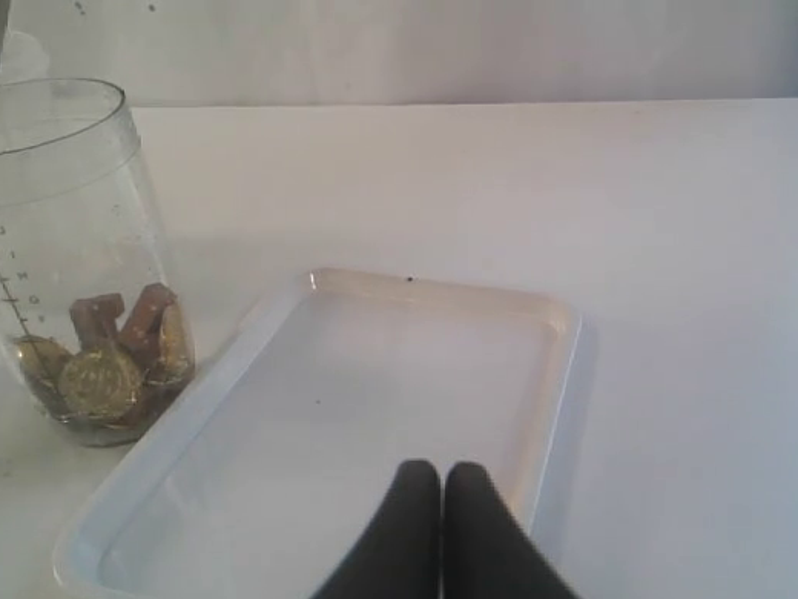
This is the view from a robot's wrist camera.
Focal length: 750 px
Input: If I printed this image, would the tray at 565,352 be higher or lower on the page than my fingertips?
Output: higher
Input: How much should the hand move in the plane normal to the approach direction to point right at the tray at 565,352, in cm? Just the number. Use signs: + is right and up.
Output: 6.6, -6.0
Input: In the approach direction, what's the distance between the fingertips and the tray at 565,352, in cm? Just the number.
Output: 23.8
